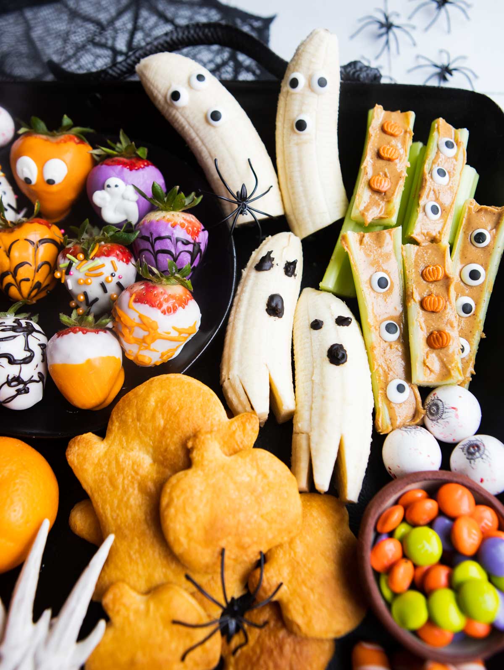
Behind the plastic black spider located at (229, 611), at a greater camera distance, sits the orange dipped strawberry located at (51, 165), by 52 mm.
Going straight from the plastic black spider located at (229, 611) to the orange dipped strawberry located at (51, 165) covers 206 mm.
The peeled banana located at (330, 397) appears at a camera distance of 319 mm.
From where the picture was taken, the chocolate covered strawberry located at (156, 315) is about 303 mm away.
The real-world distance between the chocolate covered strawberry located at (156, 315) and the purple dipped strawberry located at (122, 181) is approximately 72 mm.
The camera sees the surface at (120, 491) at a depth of 297 mm.
